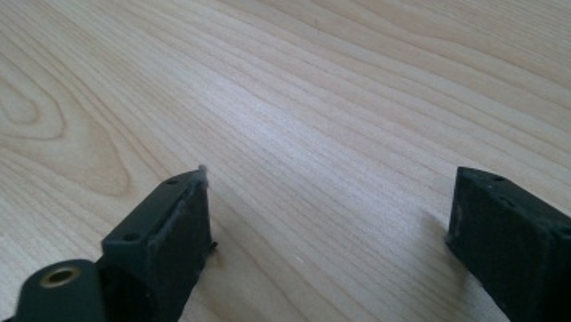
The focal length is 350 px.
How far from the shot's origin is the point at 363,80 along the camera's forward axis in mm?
141

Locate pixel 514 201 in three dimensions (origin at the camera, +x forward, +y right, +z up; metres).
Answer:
(0.071, 0.048, -0.008)

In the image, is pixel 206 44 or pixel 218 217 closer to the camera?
pixel 218 217

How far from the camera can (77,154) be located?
0.130m

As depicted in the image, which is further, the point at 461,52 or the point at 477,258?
the point at 461,52

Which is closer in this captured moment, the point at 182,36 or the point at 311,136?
the point at 311,136

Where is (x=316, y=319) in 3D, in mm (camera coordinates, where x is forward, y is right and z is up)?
(100, 9, -46)

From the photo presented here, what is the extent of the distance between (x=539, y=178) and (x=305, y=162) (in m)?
0.084

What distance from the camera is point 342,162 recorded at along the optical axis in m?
0.124

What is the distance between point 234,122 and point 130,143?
0.128 feet

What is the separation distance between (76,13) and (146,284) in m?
0.156

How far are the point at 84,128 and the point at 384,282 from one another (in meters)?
0.121

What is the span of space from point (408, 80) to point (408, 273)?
77mm

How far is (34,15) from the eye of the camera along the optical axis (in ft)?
0.545

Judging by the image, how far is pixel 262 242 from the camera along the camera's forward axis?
111 mm

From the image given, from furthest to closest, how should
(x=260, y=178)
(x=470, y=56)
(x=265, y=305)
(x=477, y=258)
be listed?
(x=470, y=56) → (x=260, y=178) → (x=265, y=305) → (x=477, y=258)

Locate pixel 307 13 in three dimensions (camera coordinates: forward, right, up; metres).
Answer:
(0.162, 0.010, 0.069)

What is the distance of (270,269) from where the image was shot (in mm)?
107

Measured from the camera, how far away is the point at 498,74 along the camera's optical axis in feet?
0.466

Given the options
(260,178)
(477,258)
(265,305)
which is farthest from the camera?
(260,178)

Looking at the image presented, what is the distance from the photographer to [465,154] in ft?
0.410

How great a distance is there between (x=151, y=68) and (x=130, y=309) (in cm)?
11.0

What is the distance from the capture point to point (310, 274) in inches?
4.17
